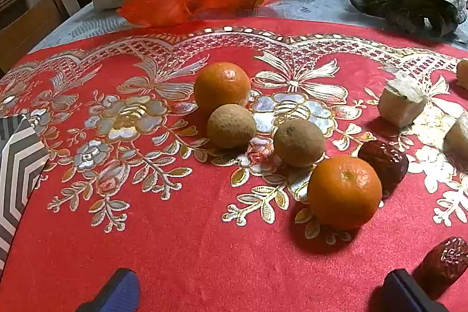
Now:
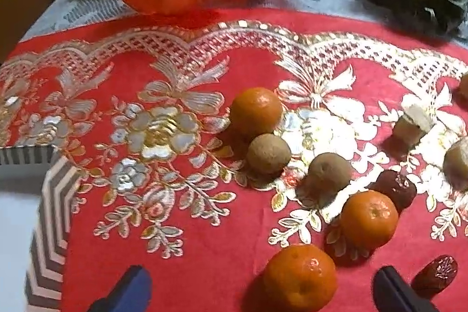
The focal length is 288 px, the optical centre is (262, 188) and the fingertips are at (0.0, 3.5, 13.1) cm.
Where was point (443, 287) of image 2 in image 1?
[455, 277]
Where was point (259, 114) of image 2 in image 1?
[223, 88]
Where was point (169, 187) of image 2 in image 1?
[126, 164]
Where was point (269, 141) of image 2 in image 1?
[228, 109]
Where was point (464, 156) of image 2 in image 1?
[465, 130]
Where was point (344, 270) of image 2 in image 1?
[317, 255]
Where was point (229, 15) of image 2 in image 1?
[216, 23]
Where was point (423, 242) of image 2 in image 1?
[425, 226]
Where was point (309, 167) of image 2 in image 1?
[275, 137]
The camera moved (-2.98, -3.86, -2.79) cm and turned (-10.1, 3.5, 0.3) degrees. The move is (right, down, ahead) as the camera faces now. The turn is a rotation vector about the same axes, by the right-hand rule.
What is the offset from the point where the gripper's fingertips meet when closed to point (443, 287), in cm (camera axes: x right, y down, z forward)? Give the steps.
In image 1: (455, 277)
Lens distortion: too large to triangulate
Estimated depth ≈ 13.6 cm
Right of the camera ≈ 10.5 cm
Down from the camera ≈ 5.8 cm
Offset = (right, down, depth) - fingertips = (10.5, 5.8, 13.6) - (0.0, 3.5, 13.1) = (10.5, 2.3, 0.5) cm
Between the fingers? no
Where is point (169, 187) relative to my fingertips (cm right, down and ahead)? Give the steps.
In image 1: (126, 164)
Lens distortion: noticeable, but triangulation still works here
Without the rotation = (126, 164) rotated by (10.1, -3.5, -0.3) degrees = (99, 111)
Shift in y = 111 - 187 = -76 px
Pixels from centre = 111 - 188 = -77 px
Depth = (focal length × move down - pixels from centre × move ahead) / shift = (288 × (-3.86) - (-77) × (-2.79)) / (-76) = (-1111.68 - 214.83) / (-76) = -1326.51 / (-76) = 17.5 cm
Right of the camera ≈ -5.9 cm
Down from the camera ≈ 0.0 cm
Offset = (right, down, depth) - fingertips = (-5.9, 0.0, 17.5) - (0.0, 3.5, 13.1) = (-5.9, -3.5, 4.4) cm
Between the fingers? no
